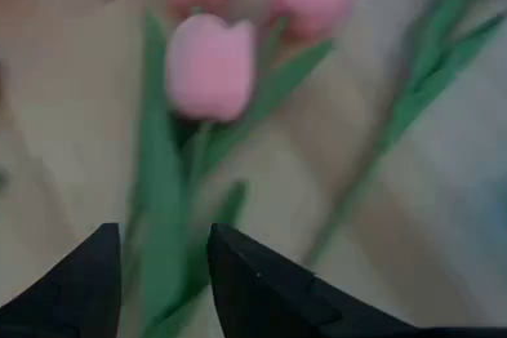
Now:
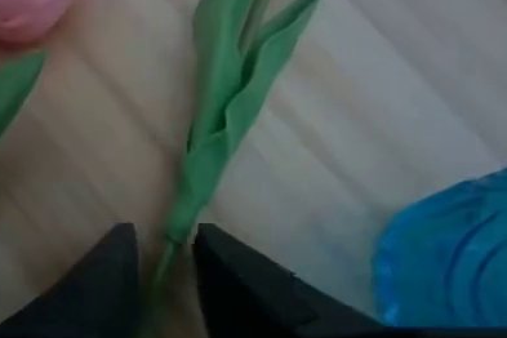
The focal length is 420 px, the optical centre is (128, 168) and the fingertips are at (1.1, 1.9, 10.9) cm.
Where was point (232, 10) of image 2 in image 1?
[439, 23]
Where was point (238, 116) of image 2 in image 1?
[429, 87]
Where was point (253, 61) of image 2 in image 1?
[446, 57]
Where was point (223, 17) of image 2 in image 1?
[433, 31]
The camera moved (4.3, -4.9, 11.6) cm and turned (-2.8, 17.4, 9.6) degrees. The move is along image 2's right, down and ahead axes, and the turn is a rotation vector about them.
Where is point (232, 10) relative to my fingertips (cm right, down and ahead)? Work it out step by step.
In image 1: (439, 23)
Lens distortion: too large to triangulate
Depth by eye ≈ 11.2 cm
Right of the camera = (x - centre x) · depth / focal length = (232 - 128) · 11.2 / 420 = 2.8 cm
Down from the camera = (y - centre y) · depth / focal length = (10 - 168) · 11.2 / 420 = -4.2 cm
Offset = (right, down, depth) - fingertips = (2.8, -4.2, 11.2) - (1.1, 1.9, 10.9) = (1.7, -6.1, 0.3) cm
Would closing now pinch that exact spot? no
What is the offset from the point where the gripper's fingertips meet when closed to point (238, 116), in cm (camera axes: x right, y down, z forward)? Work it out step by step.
In image 1: (429, 87)
Lens distortion: too large to triangulate
Depth by eye ≈ 10.7 cm
Right of the camera = (x - centre x) · depth / focal length = (238 - 128) · 10.7 / 420 = 2.8 cm
Down from the camera = (y - centre y) · depth / focal length = (116 - 168) · 10.7 / 420 = -1.3 cm
Offset = (right, down, depth) - fingertips = (2.8, -1.3, 10.7) - (1.1, 1.9, 10.9) = (1.7, -3.2, -0.2) cm
Would closing now pinch that exact spot? no
